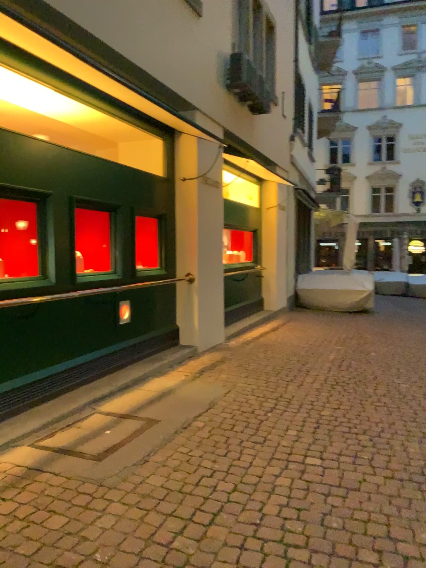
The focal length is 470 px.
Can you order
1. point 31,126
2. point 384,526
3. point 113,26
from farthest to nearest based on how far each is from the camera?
point 113,26 > point 31,126 > point 384,526

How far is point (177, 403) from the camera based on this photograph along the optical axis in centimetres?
401

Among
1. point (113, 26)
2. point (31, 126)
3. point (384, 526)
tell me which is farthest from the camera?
point (113, 26)

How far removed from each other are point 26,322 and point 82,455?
49.6 inches

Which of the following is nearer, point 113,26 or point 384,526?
point 384,526

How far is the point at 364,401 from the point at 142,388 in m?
2.02

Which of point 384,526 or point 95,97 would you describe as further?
point 95,97

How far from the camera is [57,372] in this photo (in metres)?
4.08

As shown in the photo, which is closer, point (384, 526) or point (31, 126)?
point (384, 526)

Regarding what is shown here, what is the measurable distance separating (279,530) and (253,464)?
70 cm

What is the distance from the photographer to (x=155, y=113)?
4336mm

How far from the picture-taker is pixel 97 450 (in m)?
3.04

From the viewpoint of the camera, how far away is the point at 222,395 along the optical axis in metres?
4.31

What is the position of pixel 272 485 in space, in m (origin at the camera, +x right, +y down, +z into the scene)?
(0.35, 1.19, 2.70)

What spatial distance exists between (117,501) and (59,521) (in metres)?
0.31

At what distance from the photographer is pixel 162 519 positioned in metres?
2.34

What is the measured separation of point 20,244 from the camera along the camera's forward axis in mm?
3953

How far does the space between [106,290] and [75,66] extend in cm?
226

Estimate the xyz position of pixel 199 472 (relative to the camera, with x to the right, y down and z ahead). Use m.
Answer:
(-0.07, 1.17, 2.83)

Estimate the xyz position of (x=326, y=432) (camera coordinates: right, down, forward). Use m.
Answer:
(0.85, 1.15, 3.50)

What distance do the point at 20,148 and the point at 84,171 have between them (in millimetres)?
814

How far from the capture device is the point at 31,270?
159 inches

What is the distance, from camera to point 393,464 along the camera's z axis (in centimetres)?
300
